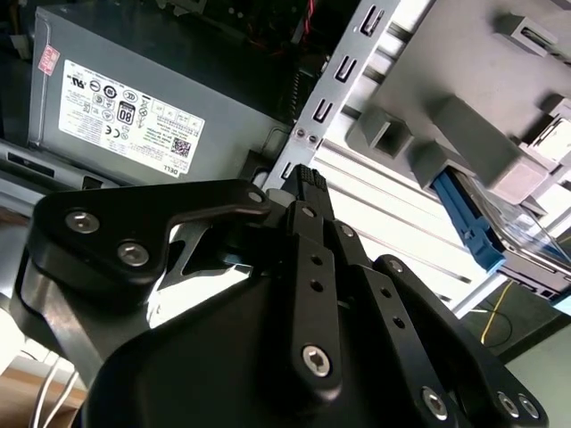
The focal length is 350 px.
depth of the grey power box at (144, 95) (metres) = 0.190
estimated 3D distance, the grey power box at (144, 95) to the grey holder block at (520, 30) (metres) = 0.289
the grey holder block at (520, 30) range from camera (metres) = 0.277
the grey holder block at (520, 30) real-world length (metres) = 0.041
